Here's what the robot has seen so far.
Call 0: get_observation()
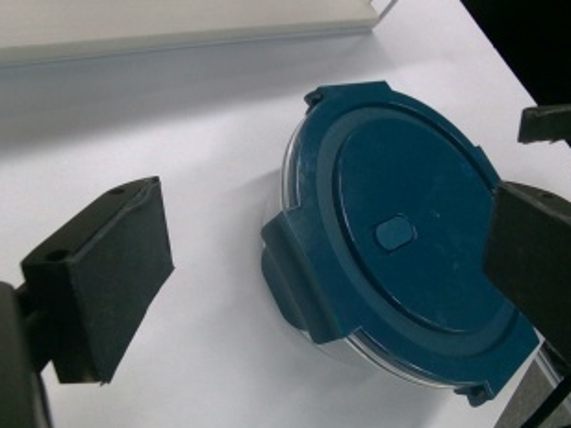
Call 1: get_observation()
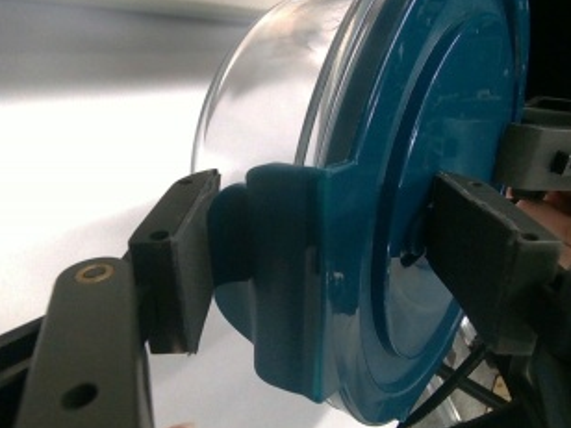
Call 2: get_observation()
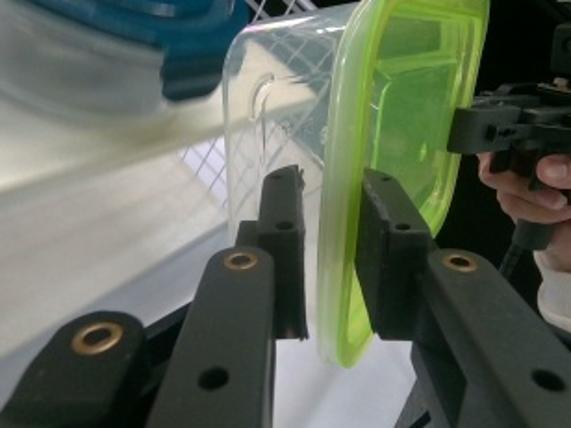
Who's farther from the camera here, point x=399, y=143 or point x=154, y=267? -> point x=154, y=267
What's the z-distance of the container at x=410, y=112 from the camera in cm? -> 19.8 centimeters
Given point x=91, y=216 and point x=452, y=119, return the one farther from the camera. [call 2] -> point x=91, y=216
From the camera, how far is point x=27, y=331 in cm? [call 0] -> 6.5 centimeters
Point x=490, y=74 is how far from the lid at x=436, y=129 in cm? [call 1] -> 4.7 centimeters
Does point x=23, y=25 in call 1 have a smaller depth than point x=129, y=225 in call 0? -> no
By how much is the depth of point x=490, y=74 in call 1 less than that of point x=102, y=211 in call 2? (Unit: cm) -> 26.5 centimeters
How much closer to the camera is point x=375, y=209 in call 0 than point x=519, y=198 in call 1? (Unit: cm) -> 5.7 centimeters
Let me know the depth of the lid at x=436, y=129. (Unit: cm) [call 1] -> 10.4 centimeters
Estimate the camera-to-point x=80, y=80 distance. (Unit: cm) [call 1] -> 18.8 centimeters
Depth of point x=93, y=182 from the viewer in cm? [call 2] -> 41.2 centimeters
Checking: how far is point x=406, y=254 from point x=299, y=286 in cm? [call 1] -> 3.8 centimeters
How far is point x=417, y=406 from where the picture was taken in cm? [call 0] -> 22.2 centimeters
